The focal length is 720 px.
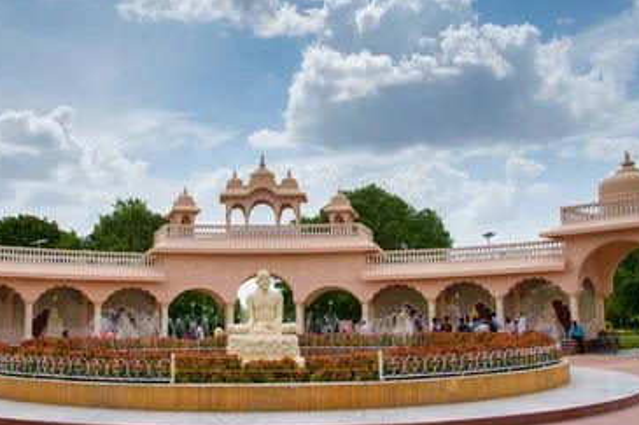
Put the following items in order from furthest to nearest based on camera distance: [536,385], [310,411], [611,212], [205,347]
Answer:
[611,212] → [205,347] → [536,385] → [310,411]

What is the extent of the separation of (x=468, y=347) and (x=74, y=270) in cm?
1856

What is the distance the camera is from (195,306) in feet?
153

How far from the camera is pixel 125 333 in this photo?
99.1 feet

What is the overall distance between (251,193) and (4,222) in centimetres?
2013

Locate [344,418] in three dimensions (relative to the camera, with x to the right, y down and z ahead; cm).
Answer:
(30, 262, 937)

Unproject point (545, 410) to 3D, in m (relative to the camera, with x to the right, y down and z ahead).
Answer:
(3.01, 2.65, 10.11)

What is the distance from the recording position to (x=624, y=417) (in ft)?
34.4

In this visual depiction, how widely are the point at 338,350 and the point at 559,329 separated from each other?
11.5 meters

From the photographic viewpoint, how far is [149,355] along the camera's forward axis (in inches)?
427

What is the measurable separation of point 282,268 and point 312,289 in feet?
4.70

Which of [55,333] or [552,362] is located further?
[55,333]

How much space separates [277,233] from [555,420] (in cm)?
1950

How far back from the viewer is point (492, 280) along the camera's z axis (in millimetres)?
27193

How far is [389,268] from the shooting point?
94.4 feet

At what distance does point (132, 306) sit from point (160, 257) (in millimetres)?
3102

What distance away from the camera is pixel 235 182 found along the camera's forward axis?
30330 millimetres

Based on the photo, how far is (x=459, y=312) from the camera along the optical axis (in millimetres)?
29875

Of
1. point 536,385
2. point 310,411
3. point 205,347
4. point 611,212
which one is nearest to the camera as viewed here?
point 310,411

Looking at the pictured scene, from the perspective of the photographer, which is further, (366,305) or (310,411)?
(366,305)

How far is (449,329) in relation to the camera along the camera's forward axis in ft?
79.7

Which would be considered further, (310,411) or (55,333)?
(55,333)

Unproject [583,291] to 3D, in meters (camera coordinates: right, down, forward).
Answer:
(9.48, 2.82, 27.08)
